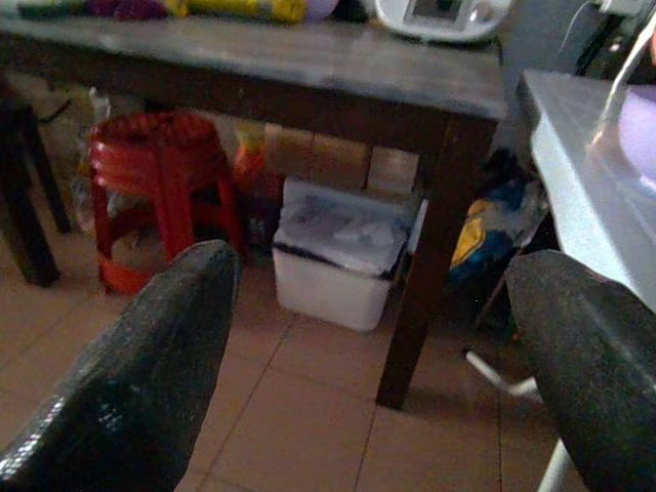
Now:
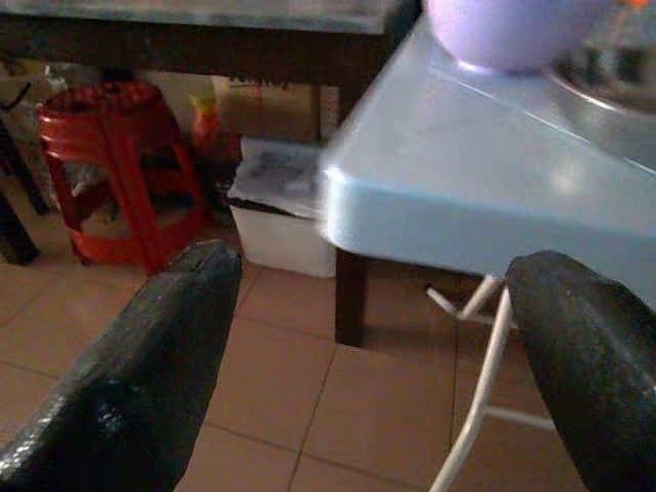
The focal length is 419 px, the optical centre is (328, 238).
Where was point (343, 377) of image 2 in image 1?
[383, 444]
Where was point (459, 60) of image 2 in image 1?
[645, 178]
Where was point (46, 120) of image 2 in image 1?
[100, 146]
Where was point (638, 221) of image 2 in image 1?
out of view
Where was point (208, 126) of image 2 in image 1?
[251, 163]
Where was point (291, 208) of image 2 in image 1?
[339, 259]
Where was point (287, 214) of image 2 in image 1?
[333, 264]
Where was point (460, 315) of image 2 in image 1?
[514, 389]
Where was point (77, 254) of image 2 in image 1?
[102, 282]
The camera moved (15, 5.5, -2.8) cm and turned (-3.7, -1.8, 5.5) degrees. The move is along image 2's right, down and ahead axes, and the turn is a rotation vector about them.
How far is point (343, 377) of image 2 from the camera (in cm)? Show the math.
In image 1: (383, 444)
Lens distortion: small
With the camera's turn undone = (383, 444) rotated by (3.7, 1.8, -5.5) degrees = (412, 406)
Parallax in x = 412 - 343 = 69 px
Pixels from centre = 412 - 328 = 84 px
Depth = (focal length × move right - pixels from centre × move ahead) / parallax = (419 × 15 - 84 × (-2.8)) / 69 = (6285 - (-235.2)) / 69 = 6520.2 / 69 = 94.5 cm
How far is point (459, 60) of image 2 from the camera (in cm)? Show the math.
In image 1: (645, 178)
Lens distortion: small
With the camera's turn undone = (645, 178) rotated by (3.7, 1.8, -5.5) degrees = (662, 116)
Parallax in x = 662 - 459 = 203 px
Pixels from centre = 662 - 328 = 334 px
Depth = (focal length × move right - pixels from centre × move ahead) / parallax = (419 × 15 - 334 × (-2.8)) / 203 = (6285 - (-935.2)) / 203 = 7220.2 / 203 = 35.6 cm
